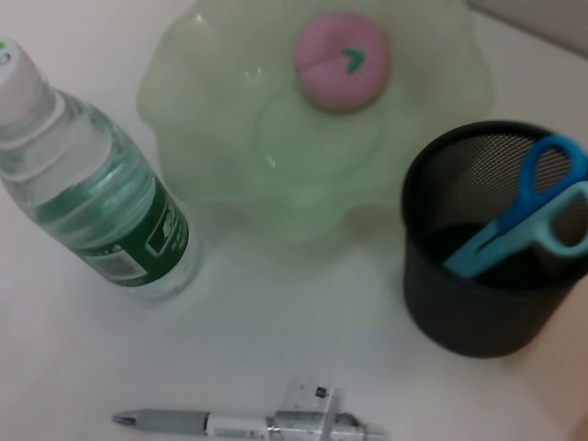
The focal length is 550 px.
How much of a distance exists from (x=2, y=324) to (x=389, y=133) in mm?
277

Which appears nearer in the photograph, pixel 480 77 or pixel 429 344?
pixel 429 344

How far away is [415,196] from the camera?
25.4 cm

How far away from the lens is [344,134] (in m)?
0.382

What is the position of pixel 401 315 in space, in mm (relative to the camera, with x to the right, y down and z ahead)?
(58, 54, 318)

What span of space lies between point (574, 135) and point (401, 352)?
0.591ft

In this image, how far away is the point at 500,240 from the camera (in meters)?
0.256

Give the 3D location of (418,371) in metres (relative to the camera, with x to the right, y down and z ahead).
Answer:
(0.064, 0.081, 0.303)

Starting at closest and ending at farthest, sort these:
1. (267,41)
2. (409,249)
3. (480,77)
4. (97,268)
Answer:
(409,249)
(97,268)
(480,77)
(267,41)

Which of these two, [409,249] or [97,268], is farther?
[97,268]

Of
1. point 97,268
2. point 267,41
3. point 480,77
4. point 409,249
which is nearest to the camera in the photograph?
point 409,249

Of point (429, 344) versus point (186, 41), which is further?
point (186, 41)

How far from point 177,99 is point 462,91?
0.601 feet

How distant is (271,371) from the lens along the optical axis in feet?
1.028

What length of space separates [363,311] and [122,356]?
14.4 centimetres

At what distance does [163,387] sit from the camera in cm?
31.8

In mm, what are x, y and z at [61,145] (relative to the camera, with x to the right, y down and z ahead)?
(-100, -32, 234)

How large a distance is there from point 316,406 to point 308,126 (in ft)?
0.617

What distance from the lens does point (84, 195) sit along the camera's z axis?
248 millimetres

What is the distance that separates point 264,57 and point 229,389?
0.234m

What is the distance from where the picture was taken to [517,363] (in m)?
0.297

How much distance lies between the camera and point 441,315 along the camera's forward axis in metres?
0.274

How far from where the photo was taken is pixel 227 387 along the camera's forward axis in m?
0.313
